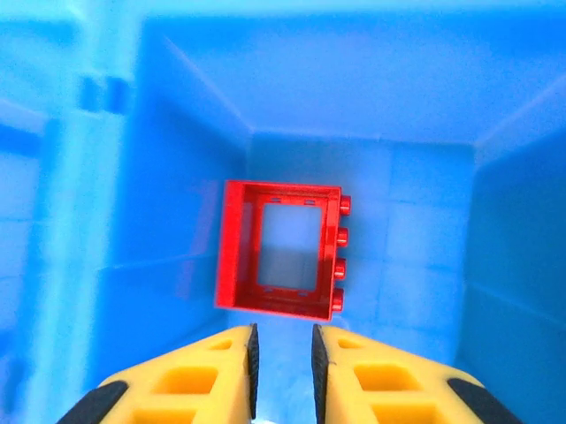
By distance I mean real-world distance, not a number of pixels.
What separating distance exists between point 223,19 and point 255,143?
101 mm

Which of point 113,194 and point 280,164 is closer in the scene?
point 113,194

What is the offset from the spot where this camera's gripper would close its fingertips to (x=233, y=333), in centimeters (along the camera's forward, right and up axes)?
(-0.9, -1.2, 0.6)

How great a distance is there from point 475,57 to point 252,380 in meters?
0.116

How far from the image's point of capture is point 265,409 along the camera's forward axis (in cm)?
19.7

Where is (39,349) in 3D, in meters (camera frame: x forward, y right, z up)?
(0.102, -0.071, -0.041)

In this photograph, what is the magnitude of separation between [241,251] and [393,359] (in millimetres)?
118

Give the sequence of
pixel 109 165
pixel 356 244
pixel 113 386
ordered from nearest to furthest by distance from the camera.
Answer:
1. pixel 113 386
2. pixel 109 165
3. pixel 356 244

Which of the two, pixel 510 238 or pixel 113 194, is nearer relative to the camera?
pixel 113 194

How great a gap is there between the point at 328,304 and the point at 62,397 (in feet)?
0.376

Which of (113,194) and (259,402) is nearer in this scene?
(113,194)

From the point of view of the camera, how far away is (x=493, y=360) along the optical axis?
0.142 meters

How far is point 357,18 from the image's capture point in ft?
0.320

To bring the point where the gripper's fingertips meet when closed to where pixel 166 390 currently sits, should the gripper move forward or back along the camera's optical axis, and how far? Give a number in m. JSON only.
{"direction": "back", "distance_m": 0.025}

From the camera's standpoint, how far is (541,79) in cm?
11.5

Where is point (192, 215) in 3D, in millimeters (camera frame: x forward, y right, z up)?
(148, -37, -1)

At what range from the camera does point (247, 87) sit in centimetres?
14.8

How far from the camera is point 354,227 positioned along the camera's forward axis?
192 mm

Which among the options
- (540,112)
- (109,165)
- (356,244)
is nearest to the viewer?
(109,165)

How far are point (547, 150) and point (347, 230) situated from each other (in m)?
0.086

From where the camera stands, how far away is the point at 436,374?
0.064 metres

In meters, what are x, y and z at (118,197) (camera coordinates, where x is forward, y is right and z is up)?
(0.105, -0.048, 0.005)

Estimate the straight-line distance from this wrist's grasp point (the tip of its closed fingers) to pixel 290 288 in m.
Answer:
0.101

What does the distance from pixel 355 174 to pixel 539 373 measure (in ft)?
0.384

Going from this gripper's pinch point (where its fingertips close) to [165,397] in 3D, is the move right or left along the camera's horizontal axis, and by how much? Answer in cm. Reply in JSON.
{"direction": "left", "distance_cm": 2.1}

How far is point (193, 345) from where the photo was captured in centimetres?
7.8

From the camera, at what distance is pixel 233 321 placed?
202 millimetres
